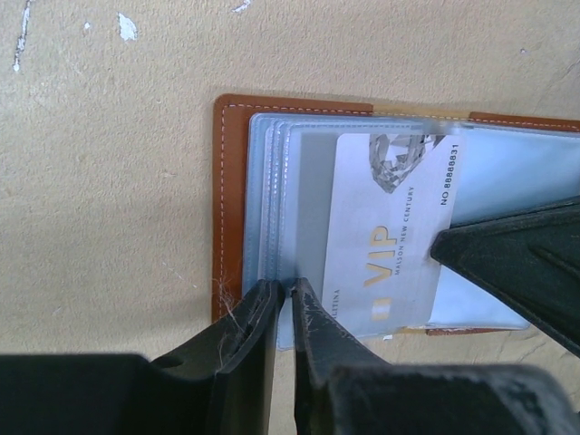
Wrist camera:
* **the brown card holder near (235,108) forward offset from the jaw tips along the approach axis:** 0.037m
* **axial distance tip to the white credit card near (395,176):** 0.030m
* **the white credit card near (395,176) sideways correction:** right by 0.042m
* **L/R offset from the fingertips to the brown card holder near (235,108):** left by 0.016m
